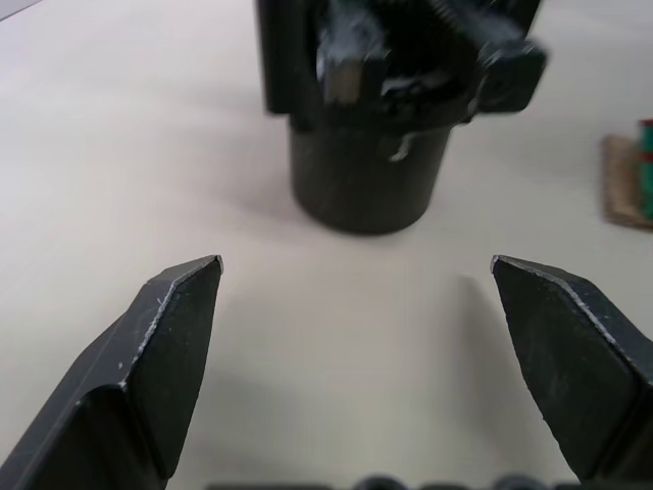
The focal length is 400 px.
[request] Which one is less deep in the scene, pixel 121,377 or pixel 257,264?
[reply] Pixel 121,377
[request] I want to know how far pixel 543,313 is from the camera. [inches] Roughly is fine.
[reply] 3 inches
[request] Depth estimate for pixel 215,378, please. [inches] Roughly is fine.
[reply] 3 inches
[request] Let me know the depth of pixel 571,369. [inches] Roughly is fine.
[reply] 3 inches
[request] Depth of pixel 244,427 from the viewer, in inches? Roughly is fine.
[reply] 3 inches
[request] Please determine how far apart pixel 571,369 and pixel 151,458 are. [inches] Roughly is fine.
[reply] 3 inches
